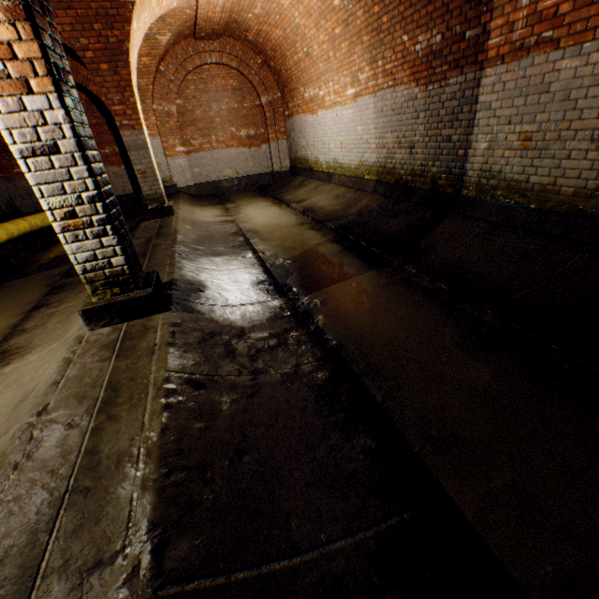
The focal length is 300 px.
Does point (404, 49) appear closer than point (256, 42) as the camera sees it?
Yes

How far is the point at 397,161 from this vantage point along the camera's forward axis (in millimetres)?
5891

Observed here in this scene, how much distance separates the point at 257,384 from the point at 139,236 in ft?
15.6

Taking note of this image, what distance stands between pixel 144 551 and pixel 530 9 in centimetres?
547

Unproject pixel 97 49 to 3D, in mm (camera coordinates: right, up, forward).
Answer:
(-3643, 4523, 5410)

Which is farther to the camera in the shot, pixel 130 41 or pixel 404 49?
pixel 130 41

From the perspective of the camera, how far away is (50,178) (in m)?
2.27

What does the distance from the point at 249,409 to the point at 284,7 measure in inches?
351

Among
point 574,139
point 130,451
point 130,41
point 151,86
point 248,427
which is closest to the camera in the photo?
point 130,451

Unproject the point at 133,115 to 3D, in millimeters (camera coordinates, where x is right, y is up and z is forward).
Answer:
(-3404, 3768, 6137)

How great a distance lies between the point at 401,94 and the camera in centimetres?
530

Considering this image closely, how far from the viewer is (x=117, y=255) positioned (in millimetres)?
2654

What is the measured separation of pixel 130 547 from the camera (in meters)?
1.20

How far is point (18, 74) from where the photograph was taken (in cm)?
198

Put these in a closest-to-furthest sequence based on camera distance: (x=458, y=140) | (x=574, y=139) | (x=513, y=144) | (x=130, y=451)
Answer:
(x=130, y=451)
(x=574, y=139)
(x=513, y=144)
(x=458, y=140)

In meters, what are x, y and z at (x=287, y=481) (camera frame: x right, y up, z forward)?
(-0.06, -1.00, 1.64)

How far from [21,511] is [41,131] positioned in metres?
2.37

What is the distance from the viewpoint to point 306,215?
7363 millimetres

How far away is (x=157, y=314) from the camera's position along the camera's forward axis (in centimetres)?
289

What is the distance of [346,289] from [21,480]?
3.30 metres

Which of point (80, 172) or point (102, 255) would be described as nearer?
point (80, 172)

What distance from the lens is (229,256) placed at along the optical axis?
16.6ft

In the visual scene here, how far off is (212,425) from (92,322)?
170 centimetres
